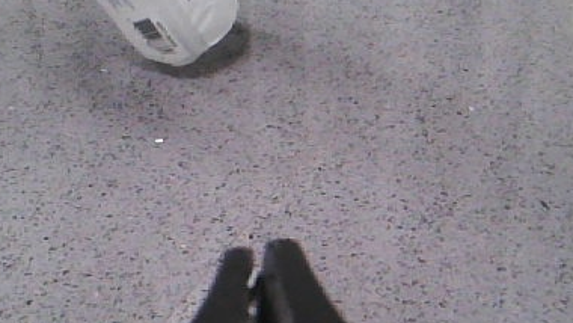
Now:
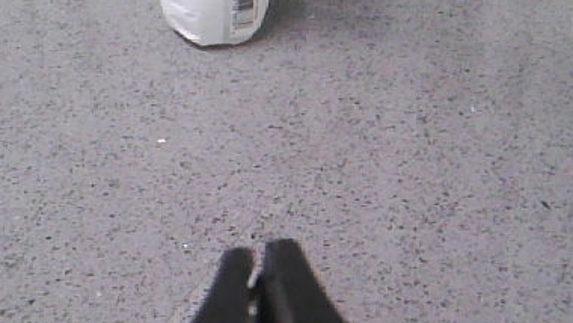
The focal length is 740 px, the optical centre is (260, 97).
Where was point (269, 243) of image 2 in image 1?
[268, 243]
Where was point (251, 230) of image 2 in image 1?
[249, 230]
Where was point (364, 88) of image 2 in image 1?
[362, 87]
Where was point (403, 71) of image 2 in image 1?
[401, 71]
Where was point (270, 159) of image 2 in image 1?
[269, 159]
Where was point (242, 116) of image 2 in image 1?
[240, 116]
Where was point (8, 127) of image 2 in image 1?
[6, 127]
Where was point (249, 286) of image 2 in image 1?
on the gripper
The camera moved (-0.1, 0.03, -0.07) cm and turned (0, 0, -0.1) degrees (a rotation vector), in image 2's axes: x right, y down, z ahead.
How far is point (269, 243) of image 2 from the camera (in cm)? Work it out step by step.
Same point in image 1: (268, 243)
Lens distortion: small
With the camera's turn undone = (268, 243) rotated by (0, 0, 0.1) degrees = (268, 243)
Parallax in x = 268 − 269 = -1 px, too small to triangulate
Estimated depth ≈ 37.1 cm
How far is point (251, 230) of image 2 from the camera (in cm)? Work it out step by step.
Same point in image 1: (249, 230)
Lens distortion: small
With the camera's turn undone = (249, 230) rotated by (0, 0, 0.1) degrees = (249, 230)
Parallax in x = 249 − 251 = -2 px, too small to triangulate
Estimated depth ≈ 37.7 cm
